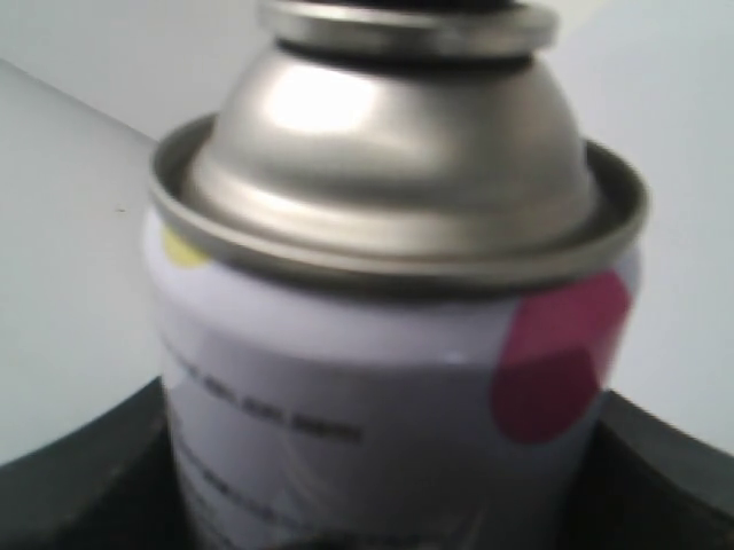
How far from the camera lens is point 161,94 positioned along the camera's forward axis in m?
0.42

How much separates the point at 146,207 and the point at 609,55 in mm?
351

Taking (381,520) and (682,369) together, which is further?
(682,369)

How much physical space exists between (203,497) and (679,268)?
0.15 m

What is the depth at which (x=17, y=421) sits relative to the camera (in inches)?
16.30

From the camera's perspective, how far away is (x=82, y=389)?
0.44m

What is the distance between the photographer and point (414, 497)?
0.217ft

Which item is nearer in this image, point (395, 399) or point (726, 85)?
point (395, 399)

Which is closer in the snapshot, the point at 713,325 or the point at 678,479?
the point at 678,479

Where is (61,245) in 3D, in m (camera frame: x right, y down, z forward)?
(-0.220, -0.003, 0.413)

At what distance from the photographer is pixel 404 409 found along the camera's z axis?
6.2 centimetres

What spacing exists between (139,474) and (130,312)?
0.41 metres

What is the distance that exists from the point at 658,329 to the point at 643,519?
4.35 inches

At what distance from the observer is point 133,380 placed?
1.501ft

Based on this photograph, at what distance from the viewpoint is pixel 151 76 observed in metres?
0.41

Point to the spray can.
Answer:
[390, 378]

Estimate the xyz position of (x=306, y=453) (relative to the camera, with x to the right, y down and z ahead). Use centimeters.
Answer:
(-0.7, 2.3, 6.4)

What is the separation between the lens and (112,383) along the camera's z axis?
1.473 ft
